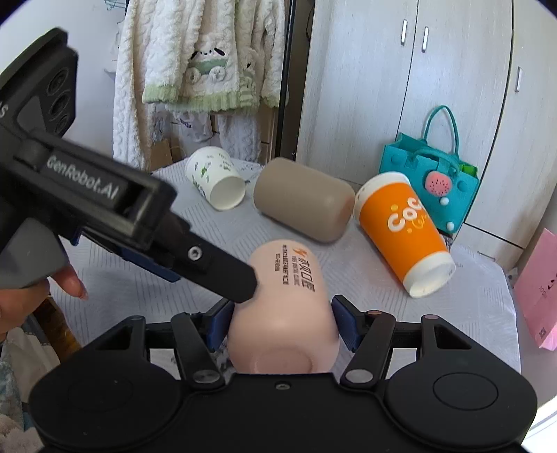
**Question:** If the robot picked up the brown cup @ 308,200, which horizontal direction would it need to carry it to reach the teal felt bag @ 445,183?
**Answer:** right

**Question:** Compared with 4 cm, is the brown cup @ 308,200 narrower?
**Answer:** no

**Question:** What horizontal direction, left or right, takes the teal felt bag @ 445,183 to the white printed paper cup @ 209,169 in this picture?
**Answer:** left

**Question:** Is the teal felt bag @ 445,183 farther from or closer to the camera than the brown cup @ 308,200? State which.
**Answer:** farther

